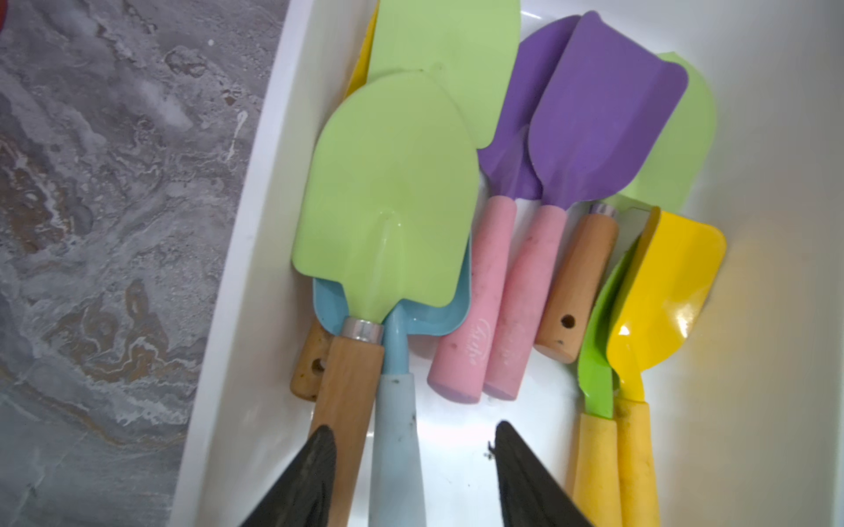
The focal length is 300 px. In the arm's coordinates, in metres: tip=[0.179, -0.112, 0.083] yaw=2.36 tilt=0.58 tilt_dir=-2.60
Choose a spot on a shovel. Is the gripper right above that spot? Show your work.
Shovel: pixel (681, 249)
Going straight down, the gripper lands at: (405, 408)
Offset right in the image ~ 0.157 m
Offset up in the image ~ 0.065 m
Image right, in the arm's axes = (cos(yaw), sin(yaw)) = (cos(2.36), sin(2.36)) = (-0.710, 0.704)
Image up, in the arm's axes = (-sin(yaw), cos(yaw)) = (-0.704, -0.710)
Move = offset right * image right + offset up * image up = 0.157 * (-0.710, 0.704) + 0.065 * (-0.704, -0.710) = (-0.157, 0.064) m
New position = tip + move = (0.179, -0.112) + (-0.157, 0.064) = (0.022, -0.048) m
Distance to move = sqrt((-0.157)**2 + 0.064**2) = 0.170 m
Lined up (within 0.02 m)? 0.170 >= 0.02, so no
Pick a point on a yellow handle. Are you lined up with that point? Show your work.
Yellow handle: pixel (596, 476)
Going straight down, the gripper lands at: (405, 408)
Offset right in the image ~ 0.104 m
Offset up in the image ~ -0.046 m
Image right, in the arm's axes = (cos(yaw), sin(yaw)) = (cos(2.36), sin(2.36)) = (-0.710, 0.704)
Image up, in the arm's axes = (-sin(yaw), cos(yaw)) = (-0.704, -0.710)
Move = offset right * image right + offset up * image up = 0.104 * (-0.710, 0.704) + (-0.046) * (-0.704, -0.710) = (-0.041, 0.106) m
New position = tip + move = (0.179, -0.112) + (-0.041, 0.106) = (0.138, -0.006) m
Distance to move = sqrt((-0.041)**2 + 0.106**2) = 0.114 m
Lined up (within 0.02 m)? 0.114 >= 0.02, so no
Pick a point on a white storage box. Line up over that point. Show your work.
White storage box: pixel (745, 396)
Going straight down, the gripper lands at: (405, 408)
Offset right in the image ~ 0.173 m
Offset up in the image ~ -0.006 m, after correcting for the viewing angle (in raw pixels, the point is above the landing spot)
Image right, in the arm's axes = (cos(yaw), sin(yaw)) = (cos(2.36), sin(2.36)) = (-0.710, 0.704)
Image up, in the arm's axes = (-sin(yaw), cos(yaw)) = (-0.704, -0.710)
Move = offset right * image right + offset up * image up = 0.173 * (-0.710, 0.704) + (-0.006) * (-0.704, -0.710) = (-0.119, 0.126) m
New position = tip + move = (0.179, -0.112) + (-0.119, 0.126) = (0.060, 0.014) m
Distance to move = sqrt((-0.119)**2 + 0.126**2) = 0.173 m
Lined up to begin with (within 0.02 m)? 0.173 >= 0.02, so no
